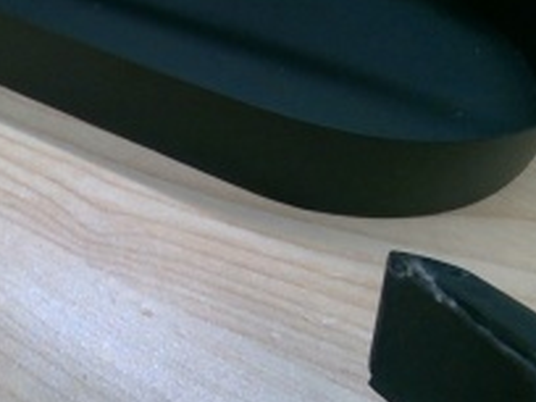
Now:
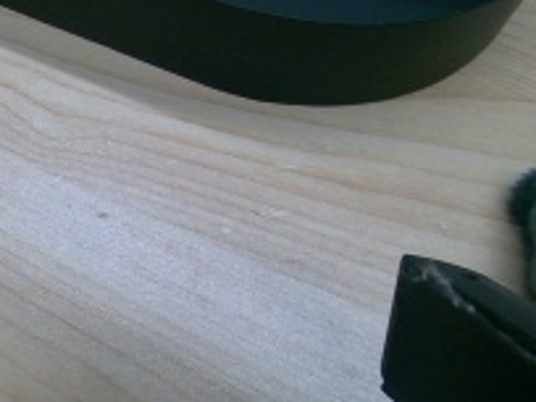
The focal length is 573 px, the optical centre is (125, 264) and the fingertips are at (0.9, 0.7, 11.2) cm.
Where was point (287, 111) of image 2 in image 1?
[332, 221]
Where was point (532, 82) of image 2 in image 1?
out of view
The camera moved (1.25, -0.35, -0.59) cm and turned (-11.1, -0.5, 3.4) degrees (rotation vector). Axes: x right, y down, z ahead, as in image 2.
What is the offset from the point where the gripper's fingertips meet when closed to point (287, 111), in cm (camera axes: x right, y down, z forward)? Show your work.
Same point in image 1: (332, 221)
Lens distortion: small
Without the rotation = (332, 221) rotated by (11.1, 0.5, -3.4) degrees = (339, 93)
Shift in x = 339 - 287 = 52 px
Pixels from centre = 339 - 125 = 214 px
Depth = (focal length * move right - pixels from centre * move ahead) / shift = (573 * 1.25 - 214 * (-0.59)) / 52 = (716.25 - (-126.26)) / 52 = 842.51 / 52 = 16.2 cm
Right of the camera = (x - centre x) * depth / focal length = (287 - 125) * 16.2 / 573 = 4.6 cm
Down from the camera = (y - centre y) * depth / focal length = (111 - 264) * 16.2 / 573 = -4.3 cm
From the fingertips = (right, down, depth) - fingertips = (4.6, -4.3, 16.2) - (0.9, 0.7, 11.2) = (3.7, -5.0, 5.0) cm
Between the fingers? no
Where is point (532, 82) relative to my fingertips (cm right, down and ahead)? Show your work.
Same point in image 1: out of view, so can't triangulate
Estimated depth: about 16.8 cm
Right of the camera: about 12.1 cm
Down from the camera: about -5.4 cm
From the fingertips = (right, down, depth) - fingertips = (12.1, -5.4, 16.8) - (0.9, 0.7, 11.2) = (11.2, -6.1, 5.6) cm
Between the fingers? no
